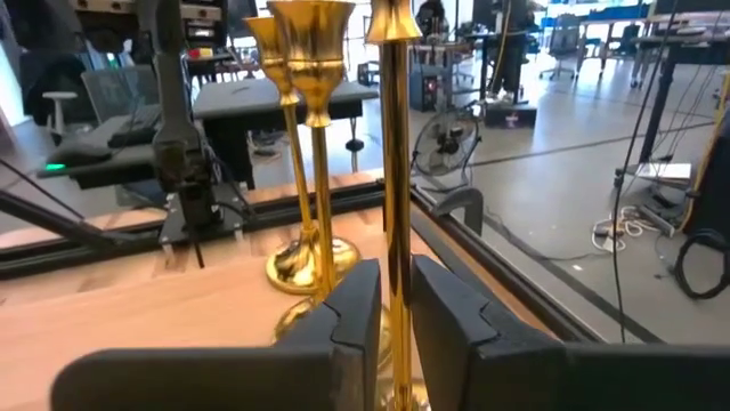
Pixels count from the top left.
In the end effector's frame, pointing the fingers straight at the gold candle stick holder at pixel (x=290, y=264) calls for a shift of 6.1 centimetres to the left and 7.0 centimetres down.
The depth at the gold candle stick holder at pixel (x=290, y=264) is 25.3 centimetres.
